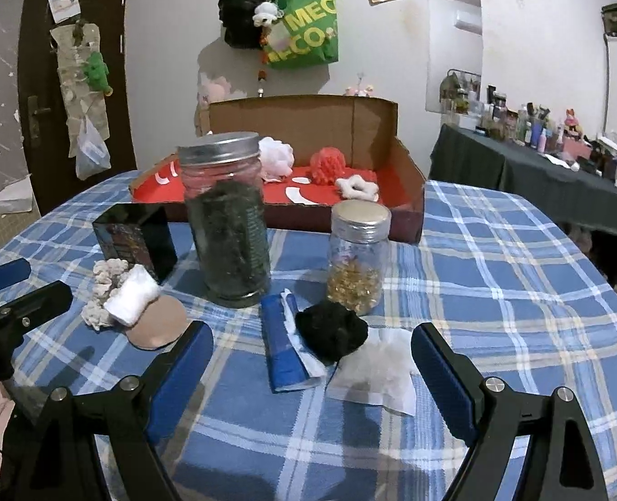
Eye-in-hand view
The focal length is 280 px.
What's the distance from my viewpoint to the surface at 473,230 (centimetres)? Roughly 31.4 cm.
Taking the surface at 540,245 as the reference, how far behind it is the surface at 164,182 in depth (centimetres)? Roughly 10.2 cm.
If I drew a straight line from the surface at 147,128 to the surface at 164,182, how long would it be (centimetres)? Roughly 147.2 cm.
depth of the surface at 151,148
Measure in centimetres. Roughly 150.3 cm.
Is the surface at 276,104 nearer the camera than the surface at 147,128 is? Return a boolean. True
